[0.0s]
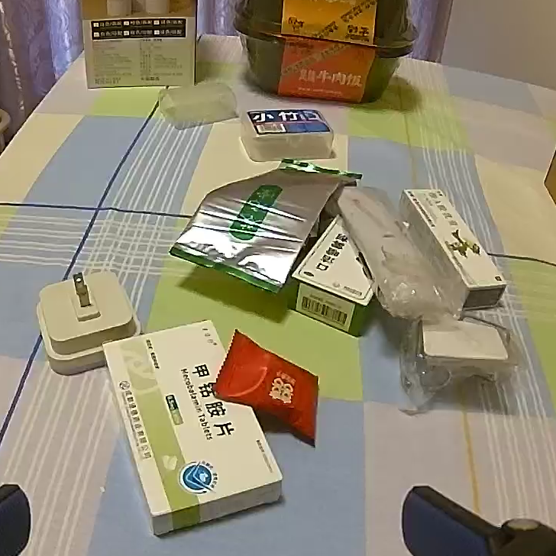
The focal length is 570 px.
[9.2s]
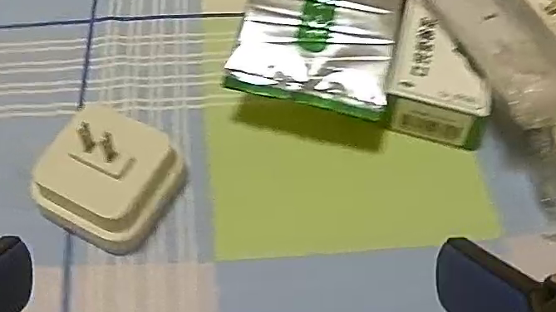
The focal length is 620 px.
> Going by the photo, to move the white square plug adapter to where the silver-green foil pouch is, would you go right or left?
Right.
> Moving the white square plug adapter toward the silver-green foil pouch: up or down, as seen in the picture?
Up.
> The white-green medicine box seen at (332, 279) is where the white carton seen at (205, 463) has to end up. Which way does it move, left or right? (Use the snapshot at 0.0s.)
Right.
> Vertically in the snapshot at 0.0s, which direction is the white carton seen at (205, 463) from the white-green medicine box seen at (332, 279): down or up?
Down.
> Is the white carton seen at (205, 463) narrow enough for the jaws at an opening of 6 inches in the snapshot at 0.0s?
Yes.
